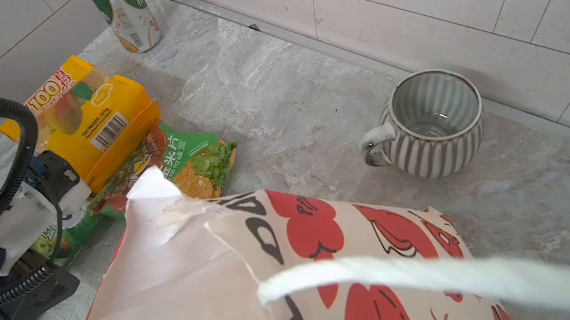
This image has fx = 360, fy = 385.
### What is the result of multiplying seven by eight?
Fifty-six

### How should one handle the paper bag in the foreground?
Gently, to avoid tearing it

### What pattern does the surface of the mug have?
Vertical ribs or stripes

### Give your best guess for how wide the ribbed grey mug at (432, 123) is. Answer in m.
Approx. 0.096 metres.

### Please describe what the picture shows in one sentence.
A grey countertop holds a ribbed mug, a yellow package, a green snack bag, part of a cup or can, and a paper bag with red printed designs in the foreground.

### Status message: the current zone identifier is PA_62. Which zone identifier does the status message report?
PA_62

